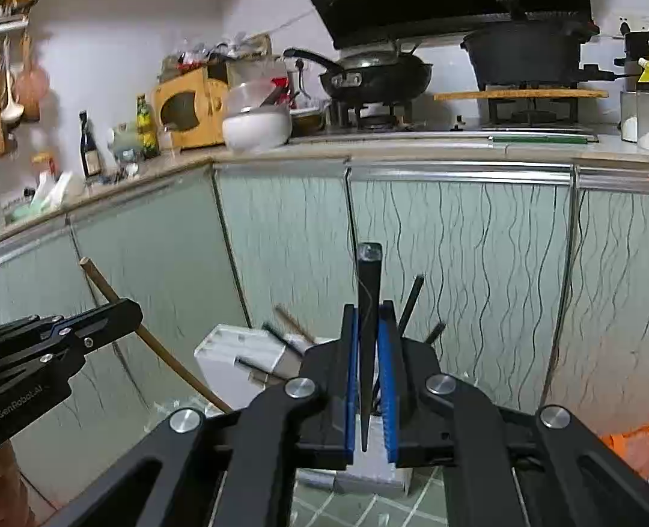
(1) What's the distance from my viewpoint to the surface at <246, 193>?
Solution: Roughly 95.7 centimeters.
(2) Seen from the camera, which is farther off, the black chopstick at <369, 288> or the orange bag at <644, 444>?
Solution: That would be the orange bag.
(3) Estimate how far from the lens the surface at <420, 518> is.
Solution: It's 34.3 centimeters away.
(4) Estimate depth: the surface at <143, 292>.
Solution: Around 88.8 centimeters.
